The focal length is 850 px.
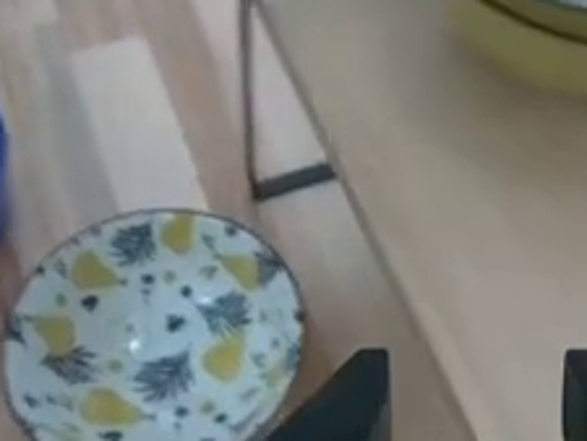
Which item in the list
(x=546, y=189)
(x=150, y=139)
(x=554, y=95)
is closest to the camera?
(x=546, y=189)

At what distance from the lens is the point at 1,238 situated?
0.443 metres

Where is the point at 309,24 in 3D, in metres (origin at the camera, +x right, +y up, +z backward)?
(0.007, 0.072, -0.316)

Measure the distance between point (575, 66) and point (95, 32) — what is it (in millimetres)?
347

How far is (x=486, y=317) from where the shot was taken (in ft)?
0.808

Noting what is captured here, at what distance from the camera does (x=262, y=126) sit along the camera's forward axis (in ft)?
1.578

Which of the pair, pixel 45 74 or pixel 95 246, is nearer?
pixel 95 246

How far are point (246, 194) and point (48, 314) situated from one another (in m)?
0.127

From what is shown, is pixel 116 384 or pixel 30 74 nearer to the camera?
pixel 116 384

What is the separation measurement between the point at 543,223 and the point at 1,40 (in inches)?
14.69

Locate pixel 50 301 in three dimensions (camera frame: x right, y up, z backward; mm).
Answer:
(-101, -34, -372)

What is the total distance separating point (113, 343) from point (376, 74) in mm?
178

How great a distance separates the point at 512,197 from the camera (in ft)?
0.887

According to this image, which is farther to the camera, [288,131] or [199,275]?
[288,131]

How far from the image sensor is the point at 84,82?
1.646 ft

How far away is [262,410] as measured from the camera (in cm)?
34.3

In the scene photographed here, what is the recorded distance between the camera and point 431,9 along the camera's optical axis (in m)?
0.320

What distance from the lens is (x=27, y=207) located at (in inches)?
17.88

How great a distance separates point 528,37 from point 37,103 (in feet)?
1.064

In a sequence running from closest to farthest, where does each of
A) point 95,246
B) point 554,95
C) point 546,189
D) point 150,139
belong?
1. point 546,189
2. point 554,95
3. point 95,246
4. point 150,139

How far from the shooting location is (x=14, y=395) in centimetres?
33.7

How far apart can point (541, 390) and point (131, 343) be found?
216mm

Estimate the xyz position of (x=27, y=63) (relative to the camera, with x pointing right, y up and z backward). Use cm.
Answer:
(-15.1, 9.0, -51.0)
